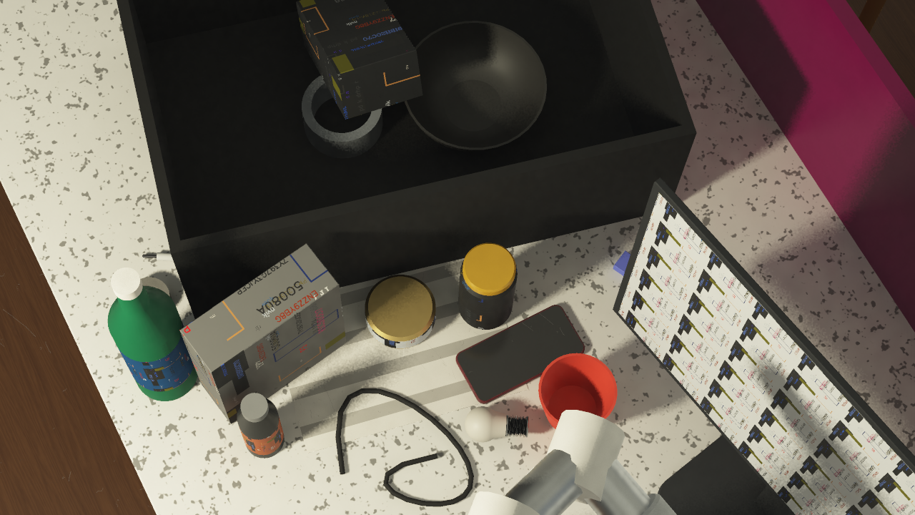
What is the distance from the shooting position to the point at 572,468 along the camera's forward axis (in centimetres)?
146.9

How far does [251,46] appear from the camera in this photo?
213.1cm

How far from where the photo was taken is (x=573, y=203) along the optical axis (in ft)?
6.427

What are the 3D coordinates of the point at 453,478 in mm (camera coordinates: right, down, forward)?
(-5, 258, 1930)

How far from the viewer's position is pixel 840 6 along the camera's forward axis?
6.035 feet

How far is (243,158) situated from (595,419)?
754 mm

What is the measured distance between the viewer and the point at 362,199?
181.8 cm

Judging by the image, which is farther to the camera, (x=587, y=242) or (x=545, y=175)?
(x=587, y=242)

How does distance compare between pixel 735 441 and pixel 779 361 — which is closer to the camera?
pixel 779 361

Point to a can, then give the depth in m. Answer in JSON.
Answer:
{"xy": [400, 311], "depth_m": 1.967}

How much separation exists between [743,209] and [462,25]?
1.381ft

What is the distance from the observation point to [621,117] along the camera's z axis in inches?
82.89

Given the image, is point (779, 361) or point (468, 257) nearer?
point (779, 361)

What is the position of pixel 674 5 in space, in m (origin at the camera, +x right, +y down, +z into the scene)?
(0.285, -0.331, 2.171)

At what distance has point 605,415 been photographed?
74.37 inches

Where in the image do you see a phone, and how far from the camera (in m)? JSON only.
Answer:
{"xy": [518, 353], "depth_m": 1.979}

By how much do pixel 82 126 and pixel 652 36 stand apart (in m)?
0.728

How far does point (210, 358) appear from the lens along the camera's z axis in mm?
1767

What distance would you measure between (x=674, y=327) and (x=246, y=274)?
49.7 cm
